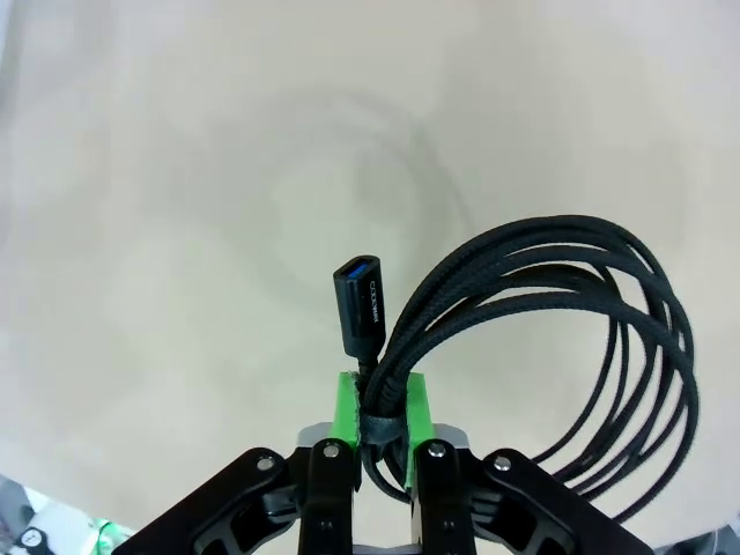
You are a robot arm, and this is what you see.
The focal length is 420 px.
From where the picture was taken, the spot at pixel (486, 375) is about 10.8 inches away.
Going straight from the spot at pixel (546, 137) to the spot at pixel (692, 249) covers 5.6 inches.
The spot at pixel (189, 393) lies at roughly 11.5 inches from the camera.
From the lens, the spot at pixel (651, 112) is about 8.7 inches away.
